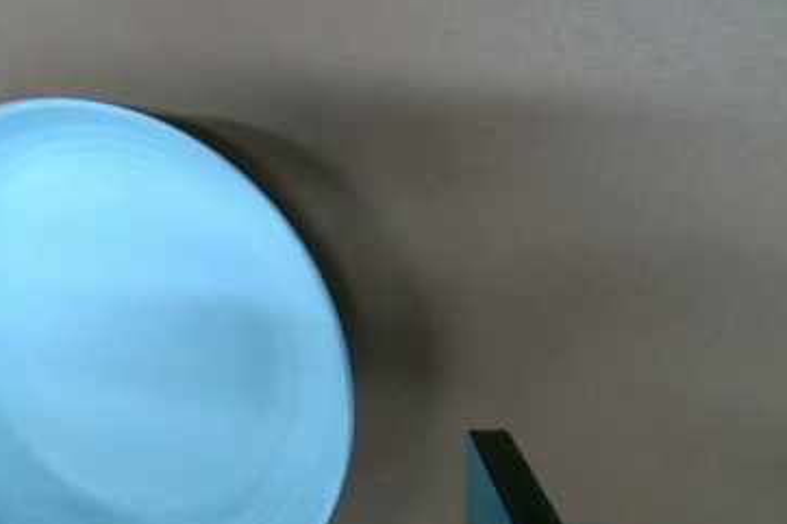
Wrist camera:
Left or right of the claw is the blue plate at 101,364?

left

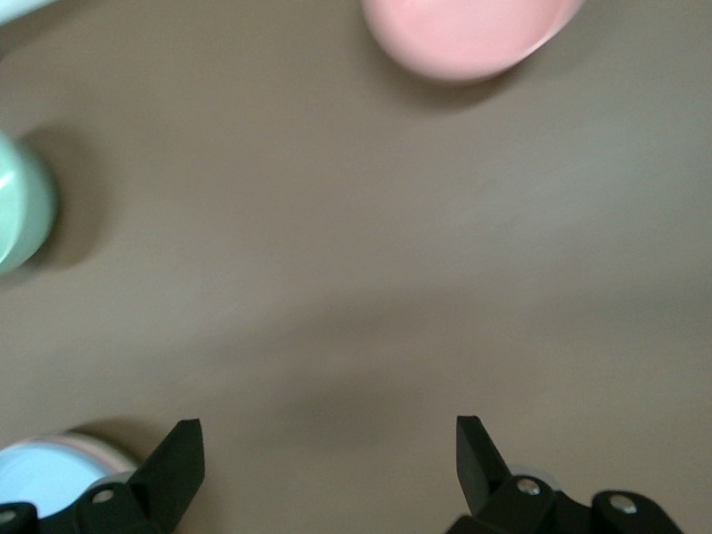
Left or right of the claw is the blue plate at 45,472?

left

